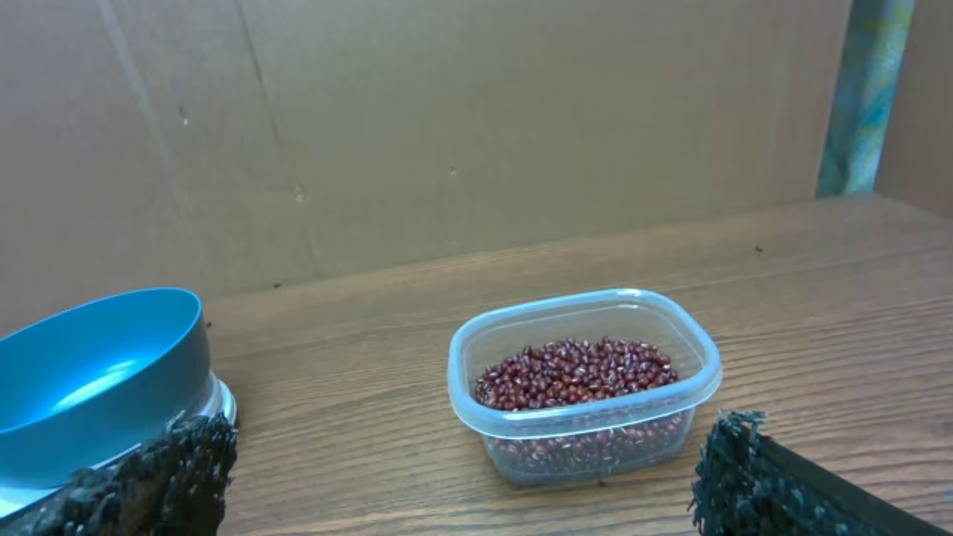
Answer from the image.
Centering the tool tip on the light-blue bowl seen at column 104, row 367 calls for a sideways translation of 31 cm left.
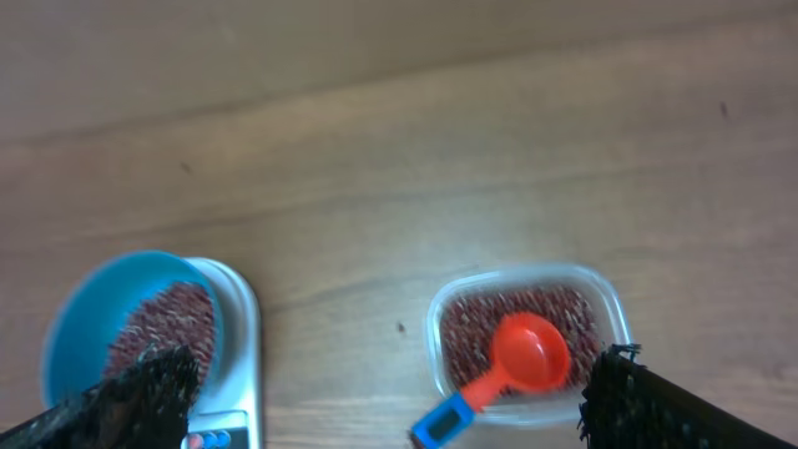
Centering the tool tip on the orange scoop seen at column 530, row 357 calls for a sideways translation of 11 cm right.
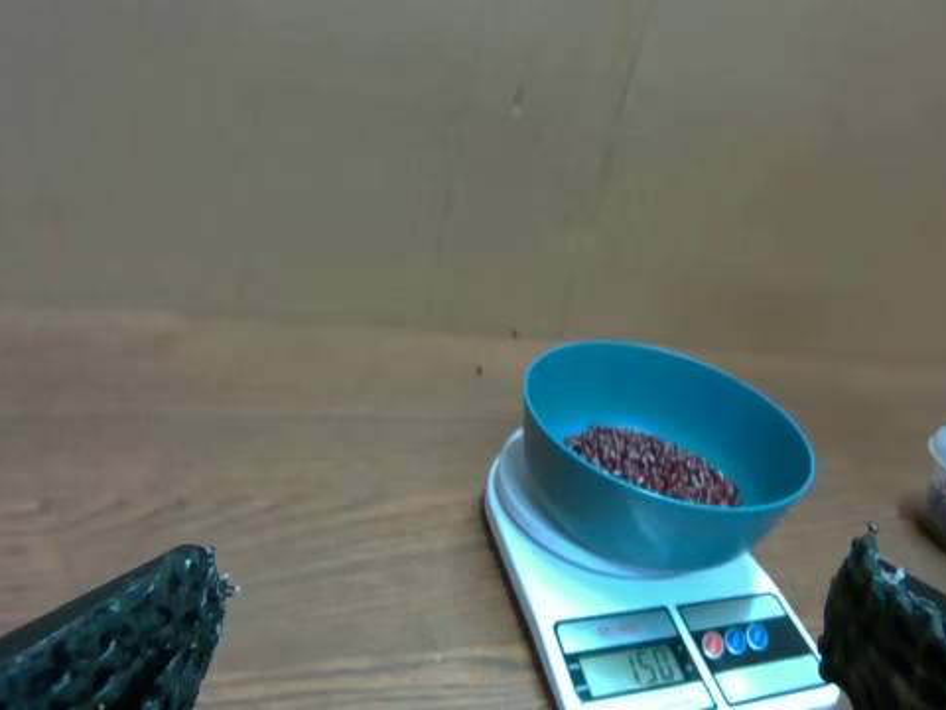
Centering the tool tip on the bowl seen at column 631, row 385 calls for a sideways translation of 7 cm right.
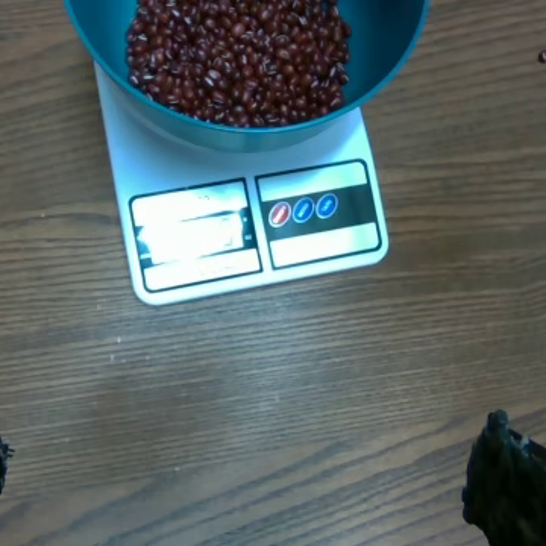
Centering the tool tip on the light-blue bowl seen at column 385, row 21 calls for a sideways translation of 7 cm right.
